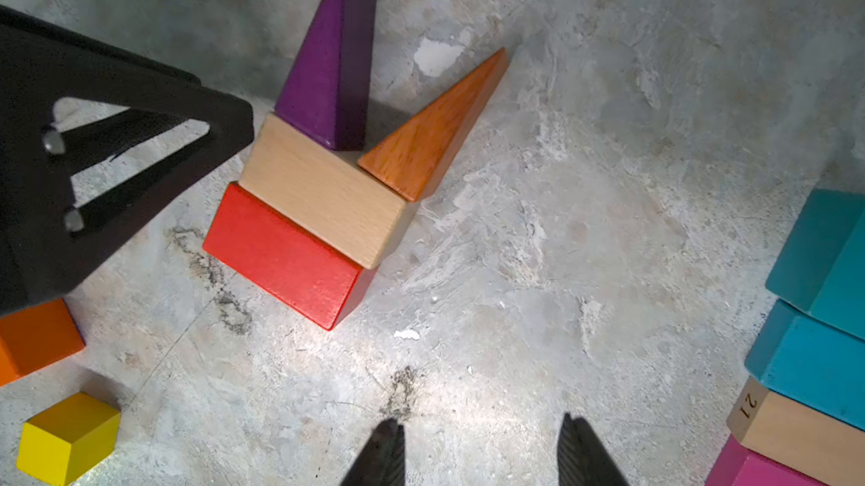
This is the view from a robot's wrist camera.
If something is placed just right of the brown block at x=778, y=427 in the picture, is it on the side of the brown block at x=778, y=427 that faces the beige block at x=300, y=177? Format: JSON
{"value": "no"}

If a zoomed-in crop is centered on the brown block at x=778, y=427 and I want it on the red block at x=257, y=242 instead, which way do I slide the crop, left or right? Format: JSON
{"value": "left"}

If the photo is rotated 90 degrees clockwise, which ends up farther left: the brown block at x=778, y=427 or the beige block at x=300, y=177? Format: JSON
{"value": "the brown block"}

